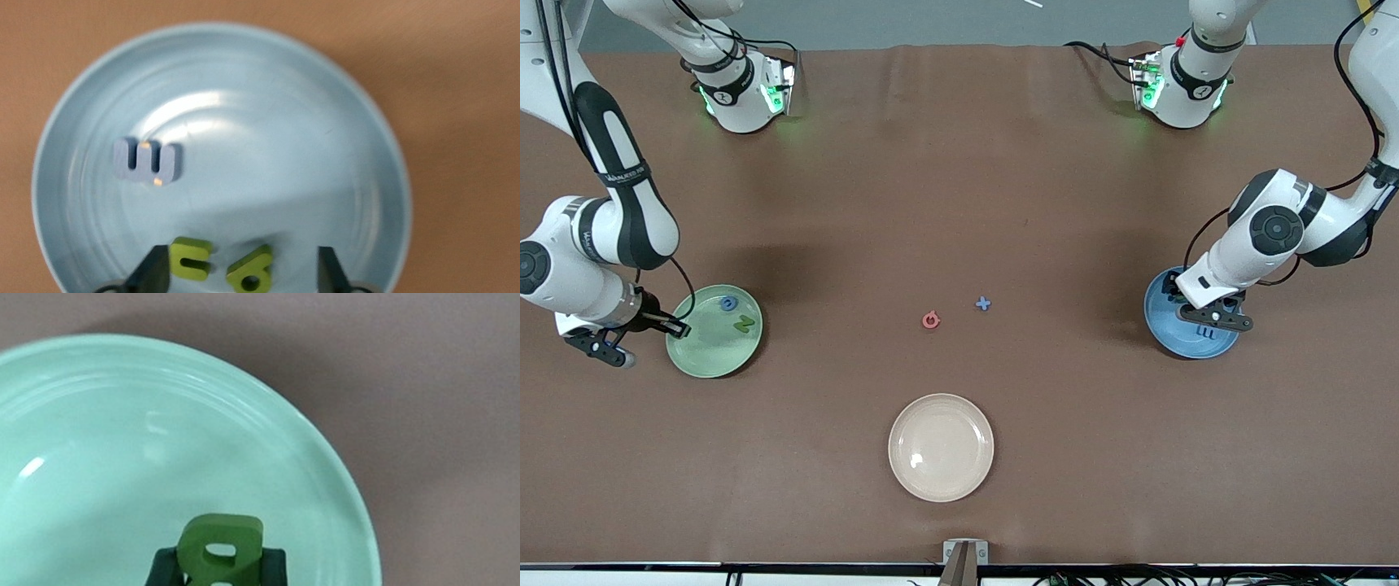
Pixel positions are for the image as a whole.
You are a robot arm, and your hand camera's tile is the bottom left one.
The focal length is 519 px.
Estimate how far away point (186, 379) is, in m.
0.19
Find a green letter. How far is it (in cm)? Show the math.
Location: (218, 566)
Endpoints: (179, 565), (259, 571)
Size in pixels = sqrt((259 - 179)^2 + (571 - 565)^2) = 80 px
True size: about 2.3 cm
Distance = focal length * true size / size in pixels = 519 * 2.3 / 80 = 14.9 cm
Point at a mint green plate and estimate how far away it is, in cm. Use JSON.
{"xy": [24, 466], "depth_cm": 20.6}
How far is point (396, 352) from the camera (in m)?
0.20
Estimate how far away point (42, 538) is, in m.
0.21
